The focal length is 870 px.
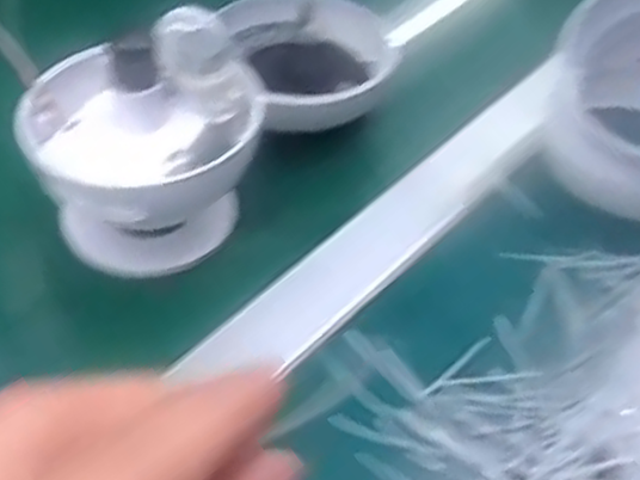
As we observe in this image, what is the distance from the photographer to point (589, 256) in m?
0.49

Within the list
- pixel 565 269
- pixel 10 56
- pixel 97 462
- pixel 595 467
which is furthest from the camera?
pixel 565 269

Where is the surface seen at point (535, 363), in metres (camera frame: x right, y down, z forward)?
(0.100, 0.059, 0.431)

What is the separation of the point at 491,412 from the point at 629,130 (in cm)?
23.1

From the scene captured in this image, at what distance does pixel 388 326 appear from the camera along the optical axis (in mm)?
436

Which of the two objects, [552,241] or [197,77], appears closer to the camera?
[197,77]

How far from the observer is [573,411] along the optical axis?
40.8 cm

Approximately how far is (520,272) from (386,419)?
0.413ft

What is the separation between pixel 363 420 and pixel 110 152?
0.585ft

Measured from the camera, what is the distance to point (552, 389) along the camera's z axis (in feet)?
1.38

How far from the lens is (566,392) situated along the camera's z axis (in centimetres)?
41.8

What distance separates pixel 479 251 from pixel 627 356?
9.0 centimetres

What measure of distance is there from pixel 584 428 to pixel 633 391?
0.03m

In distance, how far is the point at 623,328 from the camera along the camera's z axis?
1.472 feet

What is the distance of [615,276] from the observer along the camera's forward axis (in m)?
0.48

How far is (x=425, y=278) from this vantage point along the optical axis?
0.46 metres

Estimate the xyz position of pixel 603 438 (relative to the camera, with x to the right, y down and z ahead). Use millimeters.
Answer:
(120, 86, 396)

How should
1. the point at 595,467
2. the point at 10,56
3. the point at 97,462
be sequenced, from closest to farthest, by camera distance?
the point at 97,462 → the point at 595,467 → the point at 10,56

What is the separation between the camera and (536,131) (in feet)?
1.72

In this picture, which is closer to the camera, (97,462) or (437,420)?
(97,462)

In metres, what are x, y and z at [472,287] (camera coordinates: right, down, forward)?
(0.076, 0.025, 0.464)

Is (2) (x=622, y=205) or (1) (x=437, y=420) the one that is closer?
(1) (x=437, y=420)

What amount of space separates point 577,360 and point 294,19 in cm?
28.5
